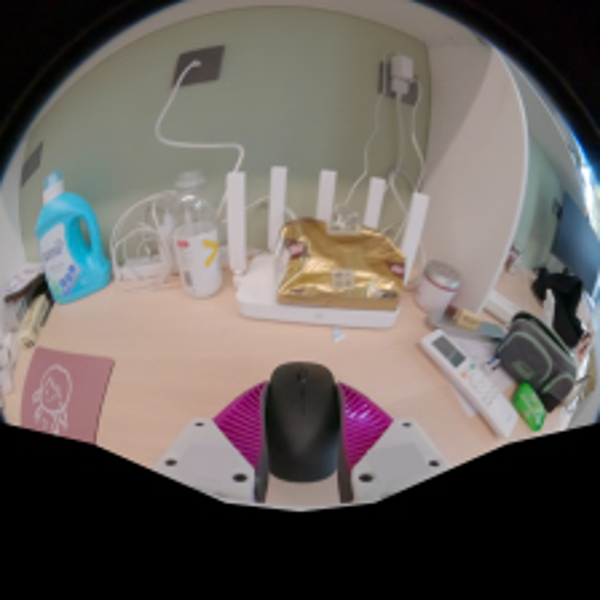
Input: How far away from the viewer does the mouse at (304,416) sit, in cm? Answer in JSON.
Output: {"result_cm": 11.5}
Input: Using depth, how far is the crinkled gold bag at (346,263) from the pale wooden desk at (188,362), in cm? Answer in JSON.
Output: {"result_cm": 22.2}
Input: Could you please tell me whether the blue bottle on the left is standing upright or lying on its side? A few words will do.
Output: Standing upright
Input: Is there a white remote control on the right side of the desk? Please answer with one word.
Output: Yes
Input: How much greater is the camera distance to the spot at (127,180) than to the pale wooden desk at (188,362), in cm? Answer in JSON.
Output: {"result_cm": 6.3}
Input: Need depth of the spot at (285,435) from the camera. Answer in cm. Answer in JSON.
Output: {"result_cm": 10.8}
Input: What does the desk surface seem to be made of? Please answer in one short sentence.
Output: It seems to be made of pale wood or a wood-look laminate.
